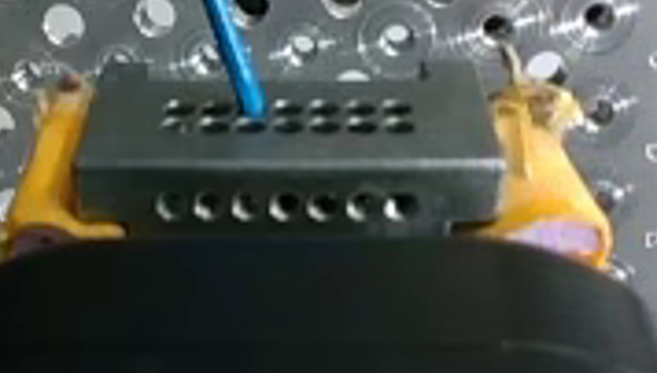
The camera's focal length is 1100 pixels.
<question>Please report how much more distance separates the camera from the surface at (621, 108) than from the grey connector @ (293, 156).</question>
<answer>11.9 cm.</answer>
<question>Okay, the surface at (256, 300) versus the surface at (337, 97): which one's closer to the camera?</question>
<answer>The surface at (256, 300).</answer>
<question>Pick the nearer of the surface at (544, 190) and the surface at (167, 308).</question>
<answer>The surface at (167, 308).</answer>
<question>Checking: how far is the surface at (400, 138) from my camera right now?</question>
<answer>12.8 cm.</answer>
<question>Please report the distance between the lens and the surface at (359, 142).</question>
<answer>12.8 cm.</answer>
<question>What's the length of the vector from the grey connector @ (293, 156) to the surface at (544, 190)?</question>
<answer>3.1 cm.</answer>
